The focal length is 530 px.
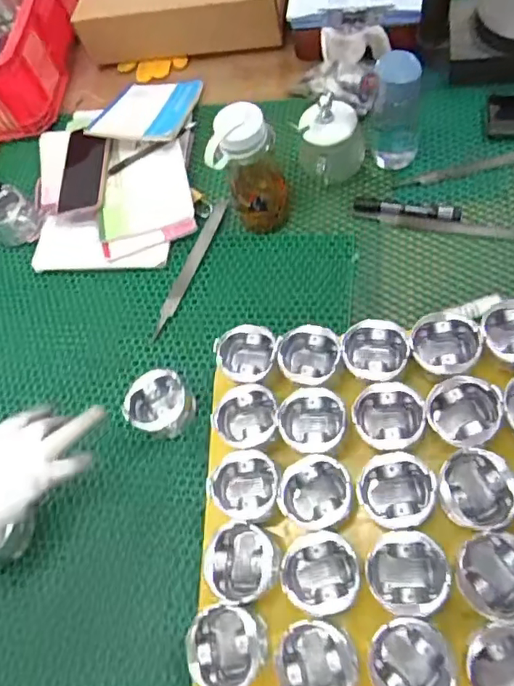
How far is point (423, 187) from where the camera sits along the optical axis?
2.361 ft

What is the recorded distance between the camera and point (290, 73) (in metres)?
0.87

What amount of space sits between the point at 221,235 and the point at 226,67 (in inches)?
14.22

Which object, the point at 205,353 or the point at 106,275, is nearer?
the point at 205,353

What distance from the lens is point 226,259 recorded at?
738mm

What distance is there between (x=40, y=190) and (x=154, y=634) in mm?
643

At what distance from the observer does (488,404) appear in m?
0.54

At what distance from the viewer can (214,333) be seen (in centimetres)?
69.4

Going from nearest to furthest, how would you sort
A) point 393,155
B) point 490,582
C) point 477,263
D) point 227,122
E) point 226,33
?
point 490,582, point 227,122, point 477,263, point 393,155, point 226,33

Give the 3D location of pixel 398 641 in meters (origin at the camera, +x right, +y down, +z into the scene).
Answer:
(0.131, 0.274, 0.494)

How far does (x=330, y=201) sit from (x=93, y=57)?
0.52 meters

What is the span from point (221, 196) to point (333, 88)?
0.782 ft

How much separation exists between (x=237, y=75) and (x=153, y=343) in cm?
51.6

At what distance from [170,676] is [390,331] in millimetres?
417

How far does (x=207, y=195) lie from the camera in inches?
30.82

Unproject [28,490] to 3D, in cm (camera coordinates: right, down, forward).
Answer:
(-22.1, 14.2, 52.4)

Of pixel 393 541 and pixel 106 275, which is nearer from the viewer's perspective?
pixel 393 541

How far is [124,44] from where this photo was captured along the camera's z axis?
35.03 inches

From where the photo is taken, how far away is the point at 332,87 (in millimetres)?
785

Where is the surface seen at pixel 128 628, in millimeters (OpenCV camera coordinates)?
(-133, 297, 569)

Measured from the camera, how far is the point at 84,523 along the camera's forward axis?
623 mm

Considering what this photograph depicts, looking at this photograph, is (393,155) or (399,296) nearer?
(399,296)

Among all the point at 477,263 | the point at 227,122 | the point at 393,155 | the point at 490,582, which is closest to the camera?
the point at 490,582
